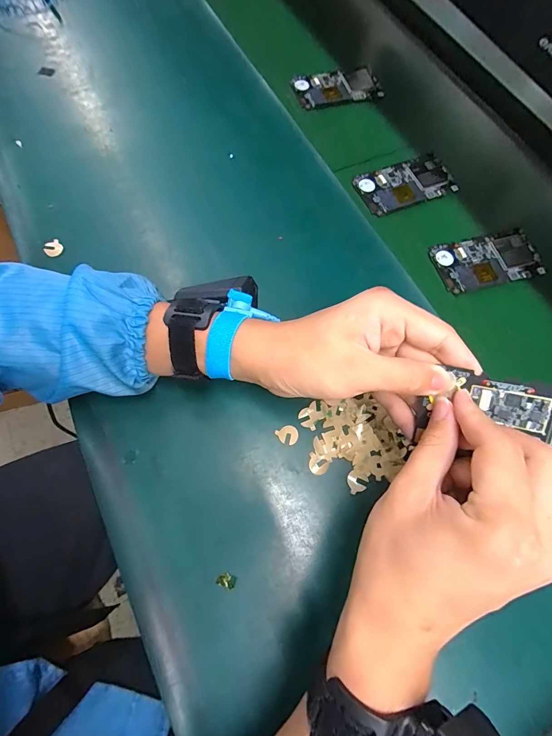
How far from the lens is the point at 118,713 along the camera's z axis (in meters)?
0.386

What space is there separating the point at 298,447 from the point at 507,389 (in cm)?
16.5

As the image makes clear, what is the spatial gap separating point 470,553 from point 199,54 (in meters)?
0.644

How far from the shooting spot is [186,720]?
0.797 feet

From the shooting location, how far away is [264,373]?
242 millimetres

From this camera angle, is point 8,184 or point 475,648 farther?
point 8,184

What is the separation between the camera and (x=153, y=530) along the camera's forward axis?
0.283 m

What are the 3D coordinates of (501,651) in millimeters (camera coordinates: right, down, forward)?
(175, 219, 270)

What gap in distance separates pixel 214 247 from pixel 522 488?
34.3 centimetres

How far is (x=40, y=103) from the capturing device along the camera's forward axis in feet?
1.457

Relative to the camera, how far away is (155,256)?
1.219ft

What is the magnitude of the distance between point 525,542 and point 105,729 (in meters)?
0.476

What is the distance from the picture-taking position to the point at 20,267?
0.949 feet

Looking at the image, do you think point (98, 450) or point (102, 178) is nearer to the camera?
point (98, 450)

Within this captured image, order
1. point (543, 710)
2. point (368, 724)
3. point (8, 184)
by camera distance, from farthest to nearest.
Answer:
point (8, 184) > point (543, 710) > point (368, 724)

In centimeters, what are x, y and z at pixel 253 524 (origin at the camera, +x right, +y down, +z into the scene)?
(-1.8, 12.9, 29.0)

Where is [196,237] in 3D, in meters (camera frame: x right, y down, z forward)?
(-0.087, -0.143, 0.386)

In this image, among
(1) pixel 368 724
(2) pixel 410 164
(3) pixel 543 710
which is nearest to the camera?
(1) pixel 368 724

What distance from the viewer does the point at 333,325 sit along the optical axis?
22.6 centimetres

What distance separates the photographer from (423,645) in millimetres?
178

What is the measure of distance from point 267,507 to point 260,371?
0.411 feet

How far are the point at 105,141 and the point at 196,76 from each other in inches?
5.99

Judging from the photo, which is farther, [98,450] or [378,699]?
[98,450]
